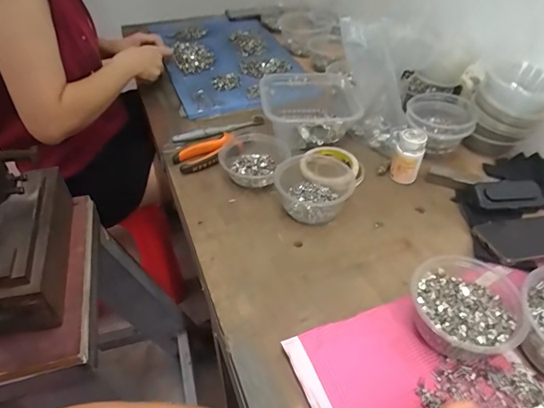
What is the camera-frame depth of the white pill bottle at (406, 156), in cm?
65.2
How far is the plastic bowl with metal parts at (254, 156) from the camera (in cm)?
67.2
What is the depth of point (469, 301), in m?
0.417
